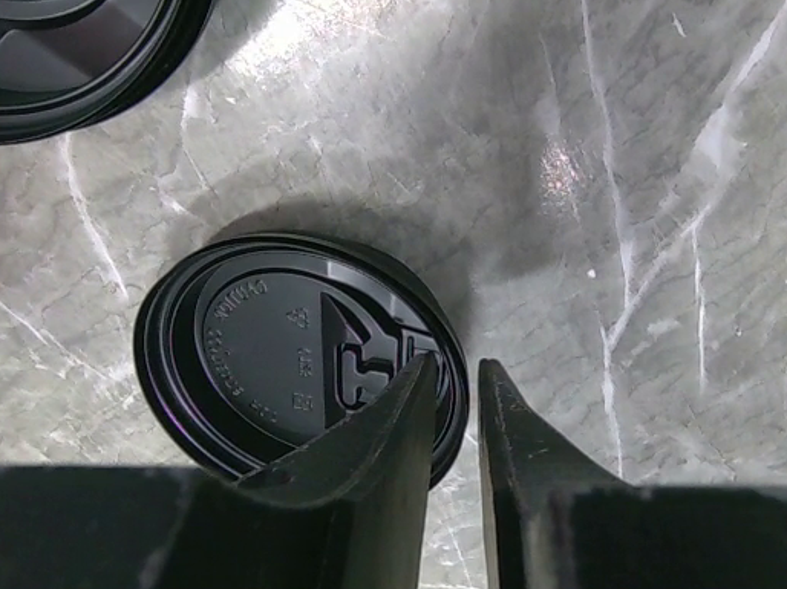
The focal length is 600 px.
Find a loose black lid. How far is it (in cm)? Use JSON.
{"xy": [284, 348], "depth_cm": 16.9}
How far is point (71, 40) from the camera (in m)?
0.12
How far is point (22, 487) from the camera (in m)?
0.03
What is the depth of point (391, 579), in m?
0.08
